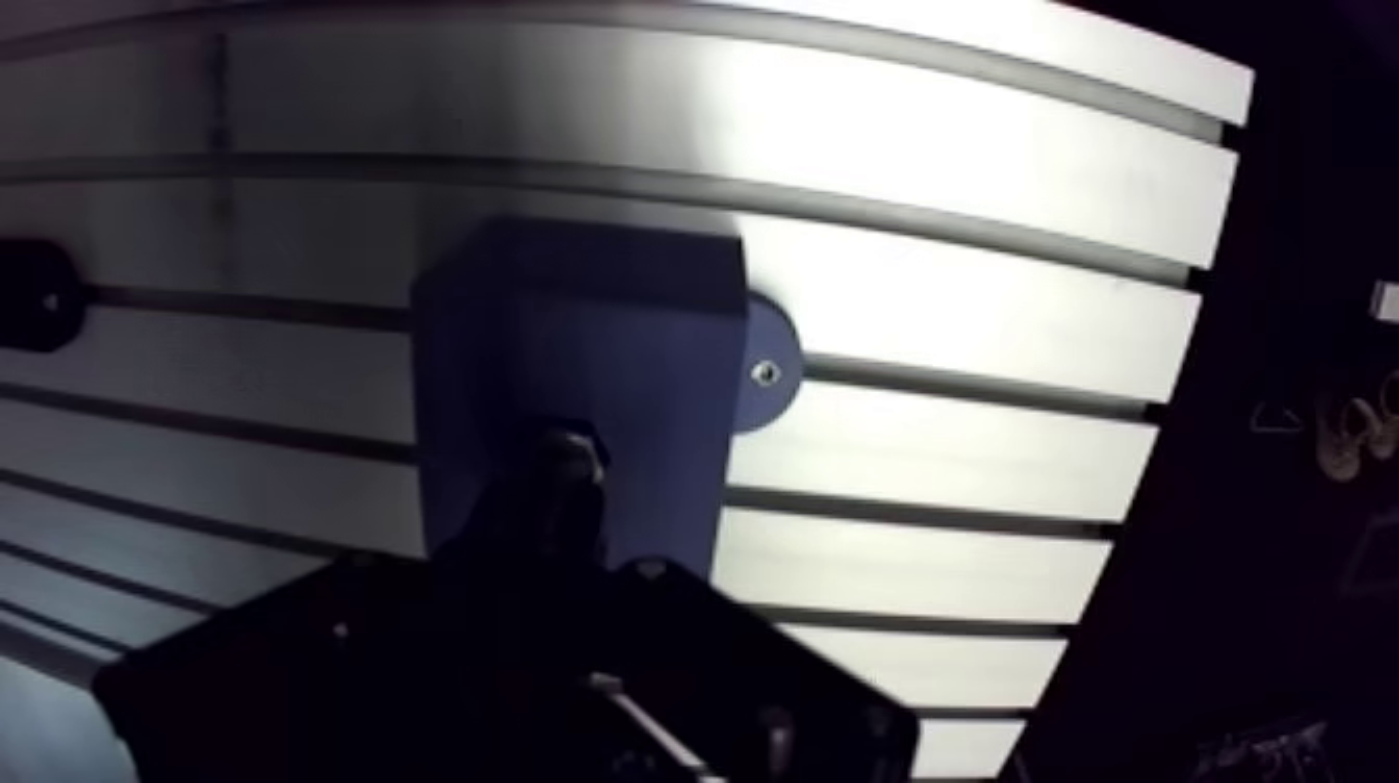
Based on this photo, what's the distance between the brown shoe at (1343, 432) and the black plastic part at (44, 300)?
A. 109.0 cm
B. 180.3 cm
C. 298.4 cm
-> B
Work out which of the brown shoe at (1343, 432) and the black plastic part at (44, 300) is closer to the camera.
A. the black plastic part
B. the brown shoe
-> A
